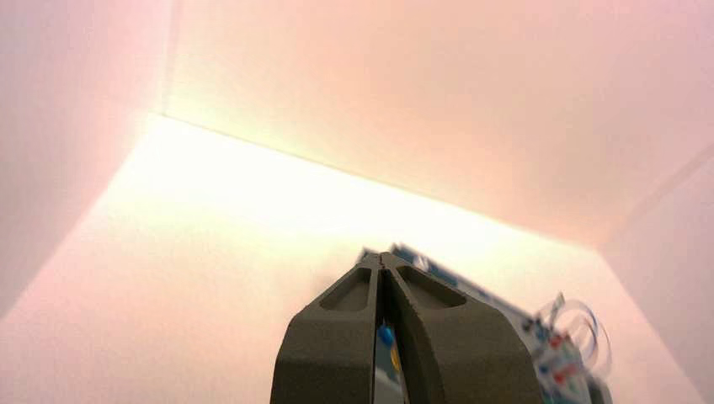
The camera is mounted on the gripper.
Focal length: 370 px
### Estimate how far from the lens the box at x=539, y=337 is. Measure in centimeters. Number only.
52.1

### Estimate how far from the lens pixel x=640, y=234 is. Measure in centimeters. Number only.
87.7

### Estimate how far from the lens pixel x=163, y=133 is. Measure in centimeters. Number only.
66.3

